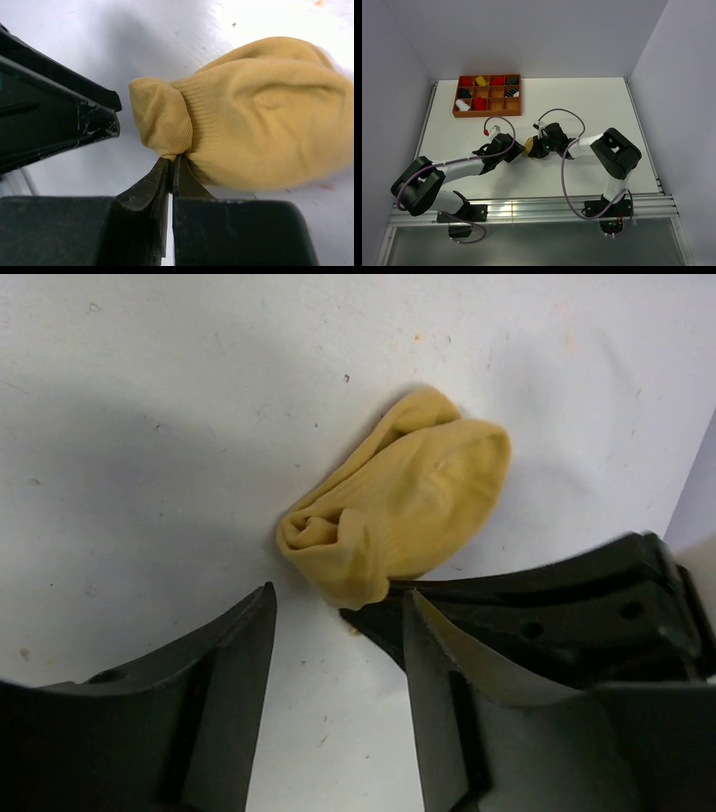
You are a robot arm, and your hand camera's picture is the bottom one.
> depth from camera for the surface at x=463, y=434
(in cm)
Maybe 19.3 cm.
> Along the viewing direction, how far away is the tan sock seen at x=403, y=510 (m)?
The camera is 0.188 m from the tan sock seen at x=403, y=510.
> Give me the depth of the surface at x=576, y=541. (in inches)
15.1 in.
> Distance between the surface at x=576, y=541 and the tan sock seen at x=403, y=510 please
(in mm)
Somewhere around 262 mm.
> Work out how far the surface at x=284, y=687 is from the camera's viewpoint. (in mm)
Close to 201 mm.
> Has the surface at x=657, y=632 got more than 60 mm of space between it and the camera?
Yes
